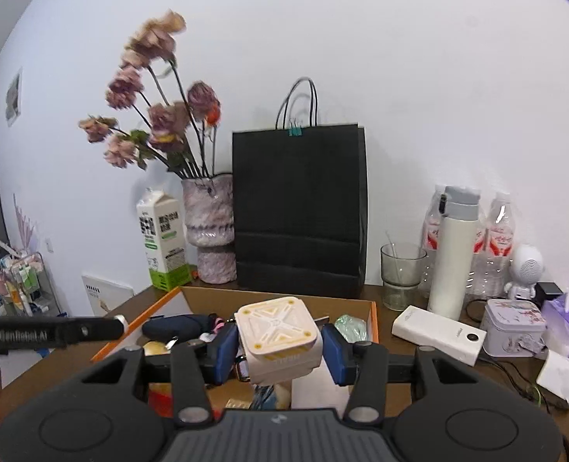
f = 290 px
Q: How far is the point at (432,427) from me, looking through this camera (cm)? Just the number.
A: 4.4
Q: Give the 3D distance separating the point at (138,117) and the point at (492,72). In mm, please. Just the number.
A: 898
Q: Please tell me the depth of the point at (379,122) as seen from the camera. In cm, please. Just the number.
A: 51.6
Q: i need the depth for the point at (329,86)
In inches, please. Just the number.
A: 20.9
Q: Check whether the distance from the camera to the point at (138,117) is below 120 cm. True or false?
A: True.
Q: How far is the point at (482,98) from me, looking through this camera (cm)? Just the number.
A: 41.5
